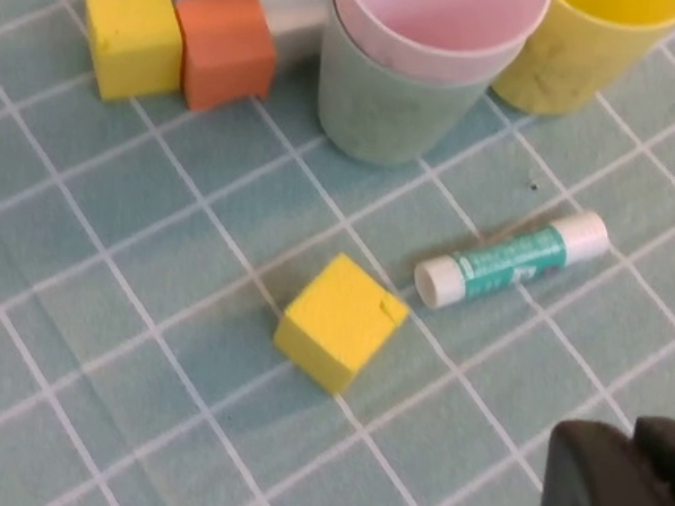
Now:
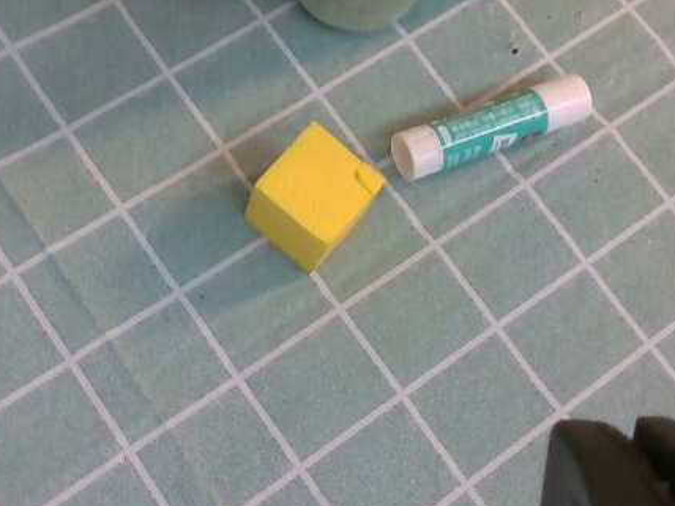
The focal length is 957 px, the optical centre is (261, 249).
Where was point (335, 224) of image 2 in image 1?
[360, 351]
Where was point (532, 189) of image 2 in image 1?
[551, 320]
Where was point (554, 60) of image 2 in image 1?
[571, 197]
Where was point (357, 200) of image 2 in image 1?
[381, 329]
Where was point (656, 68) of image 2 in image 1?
[671, 206]
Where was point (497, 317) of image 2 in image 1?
[518, 445]
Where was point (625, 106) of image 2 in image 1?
[641, 241]
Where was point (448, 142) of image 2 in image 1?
[470, 275]
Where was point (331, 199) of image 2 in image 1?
[356, 326]
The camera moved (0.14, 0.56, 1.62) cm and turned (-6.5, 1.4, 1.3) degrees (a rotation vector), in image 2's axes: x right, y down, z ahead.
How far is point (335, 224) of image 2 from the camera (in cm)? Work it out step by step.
Match in image 1: (360, 351)
Lens distortion: small
Without the rotation = (360, 351) rotated by (6.5, -1.4, -1.3) degrees = (337, 240)
Disparity in y = 240 − 224 = 16 px
Pixels from centre = 240 − 249 = -9 px
Depth = (focal length × move down − pixels from centre × move ahead) ÷ disparity = (957 × 0.56 − (-9) × 1.62) ÷ 16 = (535.92 − (-14.58)) ÷ 16 = 550.5 ÷ 16 = 34.4 cm
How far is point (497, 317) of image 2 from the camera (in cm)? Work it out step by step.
Match in image 1: (518, 445)
Lens distortion: small
Without the rotation = (518, 445) rotated by (6.5, -1.4, -1.3) degrees = (492, 328)
Disparity in y = 328 − 317 = 11 px
Pixels from centre = 328 − 249 = 79 px
Depth = (focal length × move down − pixels from centre × move ahead) ÷ disparity = (957 × 0.56 − 79 × 1.62) ÷ 11 = (535.92 − 127.98) ÷ 11 = 407.94 ÷ 11 = 37.1 cm
